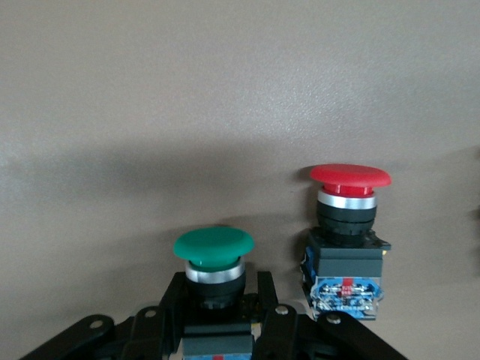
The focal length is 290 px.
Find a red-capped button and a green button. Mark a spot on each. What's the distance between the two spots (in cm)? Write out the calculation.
Red-capped button: at (347, 180), depth ≈ 13.5 cm
Green button: at (215, 247), depth ≈ 13.2 cm
Offset across the image ≈ 6.8 cm
Depth offset = 13.5 − 13.2 = 0.3 cm
Straight-line distance = √(offset across the image² + depth offset²) = √(6.8² + 0.3²) = 6.8 cm
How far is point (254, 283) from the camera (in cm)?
17.4
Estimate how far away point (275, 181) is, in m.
0.164
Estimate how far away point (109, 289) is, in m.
0.173
